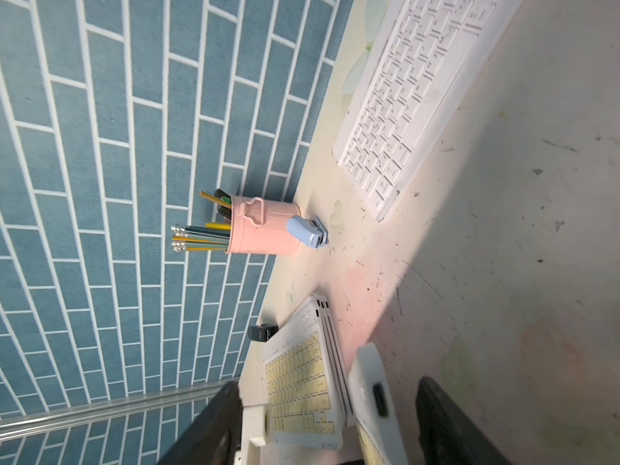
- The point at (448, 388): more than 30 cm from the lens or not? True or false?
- False
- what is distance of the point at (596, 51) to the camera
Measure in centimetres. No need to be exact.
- 13 cm
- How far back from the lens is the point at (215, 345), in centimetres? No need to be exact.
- 75 cm
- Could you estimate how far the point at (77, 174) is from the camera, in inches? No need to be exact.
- 16 in
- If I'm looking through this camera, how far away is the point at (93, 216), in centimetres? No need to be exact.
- 44 cm
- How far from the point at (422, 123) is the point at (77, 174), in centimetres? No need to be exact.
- 47 cm
